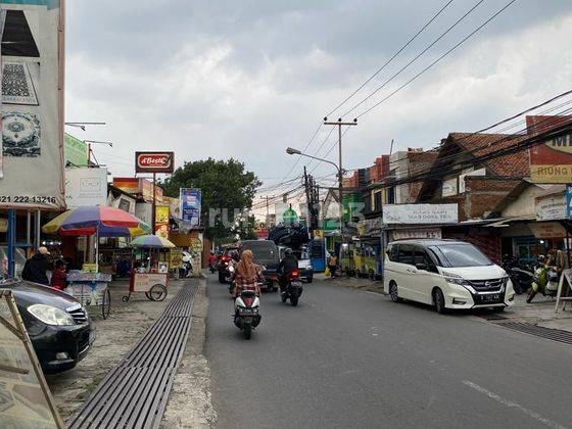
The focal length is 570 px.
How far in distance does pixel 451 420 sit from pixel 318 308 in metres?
10.1

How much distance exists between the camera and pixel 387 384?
676 centimetres

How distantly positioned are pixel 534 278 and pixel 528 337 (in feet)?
23.1

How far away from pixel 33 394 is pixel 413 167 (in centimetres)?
3372

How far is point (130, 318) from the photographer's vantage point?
1313 cm

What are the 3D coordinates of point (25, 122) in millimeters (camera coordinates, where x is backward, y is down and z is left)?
(-5547, -920, 2598)

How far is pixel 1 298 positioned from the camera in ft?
13.5

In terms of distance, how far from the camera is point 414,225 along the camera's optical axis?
25293 millimetres

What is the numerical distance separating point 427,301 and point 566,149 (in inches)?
198

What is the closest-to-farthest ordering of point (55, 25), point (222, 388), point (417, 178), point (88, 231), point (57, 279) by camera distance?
1. point (55, 25)
2. point (222, 388)
3. point (57, 279)
4. point (88, 231)
5. point (417, 178)

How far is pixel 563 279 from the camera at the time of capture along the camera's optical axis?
13.9m

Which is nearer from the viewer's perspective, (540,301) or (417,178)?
(540,301)

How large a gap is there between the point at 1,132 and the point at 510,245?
24.3m

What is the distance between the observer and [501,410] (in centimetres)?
570

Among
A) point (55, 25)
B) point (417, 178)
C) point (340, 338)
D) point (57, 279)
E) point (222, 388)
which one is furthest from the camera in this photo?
point (417, 178)

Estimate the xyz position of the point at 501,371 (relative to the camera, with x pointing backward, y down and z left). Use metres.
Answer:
(-7.50, 2.05, -2.81)

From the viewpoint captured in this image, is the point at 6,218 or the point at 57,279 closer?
the point at 57,279

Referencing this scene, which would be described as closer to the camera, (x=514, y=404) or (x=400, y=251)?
(x=514, y=404)

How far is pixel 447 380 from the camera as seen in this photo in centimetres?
694

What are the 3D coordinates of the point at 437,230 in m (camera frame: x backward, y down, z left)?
(-25.25, 0.70, -6.70)

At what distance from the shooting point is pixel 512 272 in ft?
64.7

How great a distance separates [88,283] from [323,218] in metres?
41.5

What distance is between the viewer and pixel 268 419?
5.45 m
